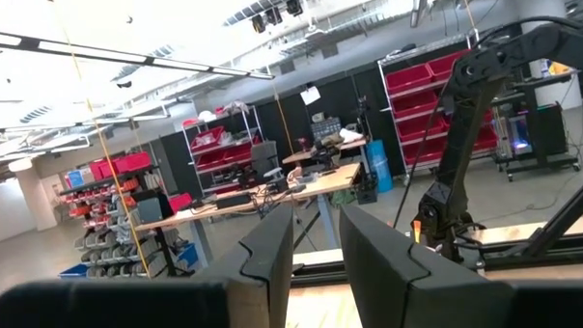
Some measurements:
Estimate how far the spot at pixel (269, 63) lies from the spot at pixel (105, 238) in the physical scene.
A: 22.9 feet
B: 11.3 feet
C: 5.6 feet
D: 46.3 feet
B
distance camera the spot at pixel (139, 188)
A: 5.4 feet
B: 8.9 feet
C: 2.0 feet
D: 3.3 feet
B
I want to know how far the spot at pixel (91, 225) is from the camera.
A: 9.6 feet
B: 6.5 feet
A
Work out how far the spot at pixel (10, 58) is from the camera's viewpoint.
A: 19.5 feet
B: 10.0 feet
B
